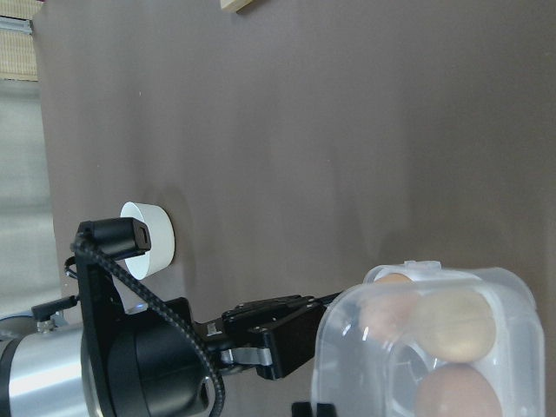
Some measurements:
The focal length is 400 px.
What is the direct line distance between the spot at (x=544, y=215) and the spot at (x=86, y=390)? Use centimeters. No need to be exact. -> Around 28 centimeters, point to point.
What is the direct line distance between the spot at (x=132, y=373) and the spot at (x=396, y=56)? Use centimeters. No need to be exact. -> Around 27 centimeters, point to point.
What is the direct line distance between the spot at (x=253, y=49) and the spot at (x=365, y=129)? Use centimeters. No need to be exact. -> Around 17 centimeters, point to point.
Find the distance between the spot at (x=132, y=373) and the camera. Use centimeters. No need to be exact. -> 23 centimeters or so.
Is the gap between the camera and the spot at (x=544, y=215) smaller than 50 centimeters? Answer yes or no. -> Yes
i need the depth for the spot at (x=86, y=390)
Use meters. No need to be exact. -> Estimated at 0.23 meters.
